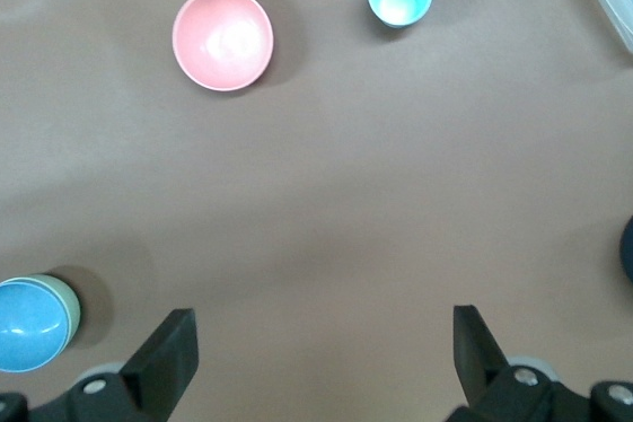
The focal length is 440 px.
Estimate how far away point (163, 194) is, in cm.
65.8
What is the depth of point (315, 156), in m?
0.637
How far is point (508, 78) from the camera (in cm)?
60.7
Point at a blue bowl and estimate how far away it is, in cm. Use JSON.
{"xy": [31, 323], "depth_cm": 65.4}
